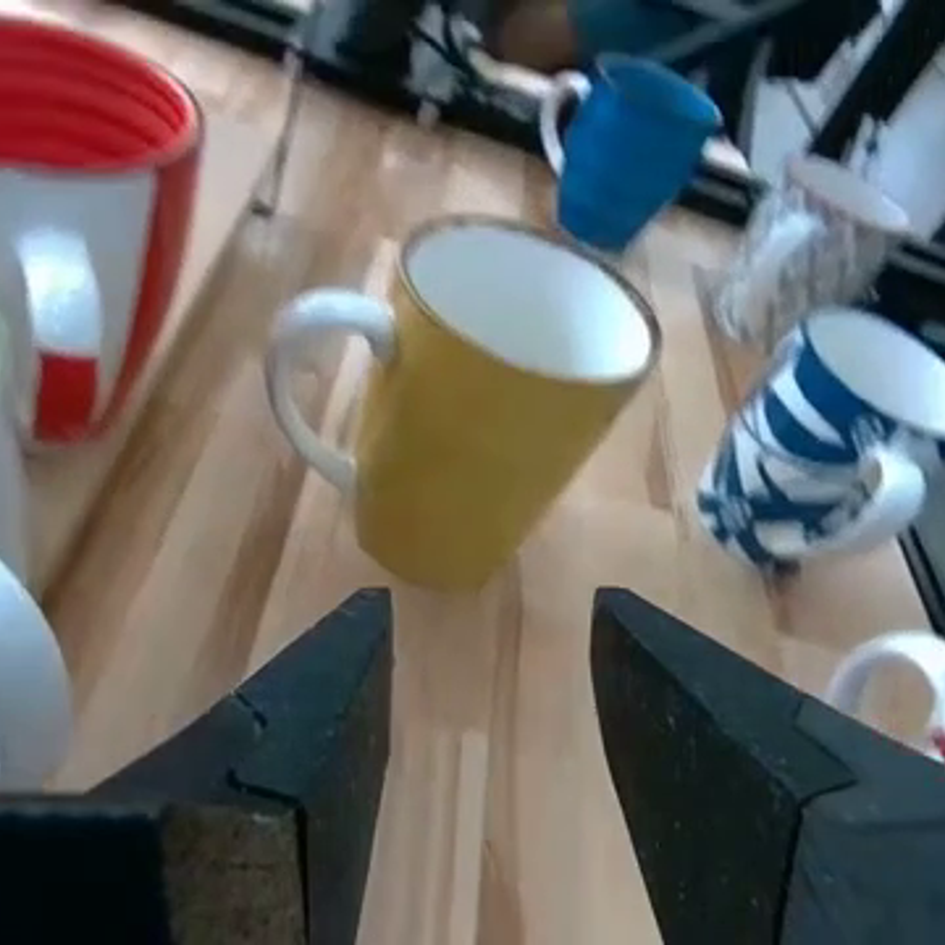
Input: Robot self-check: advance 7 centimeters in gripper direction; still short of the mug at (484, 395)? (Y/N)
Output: Y
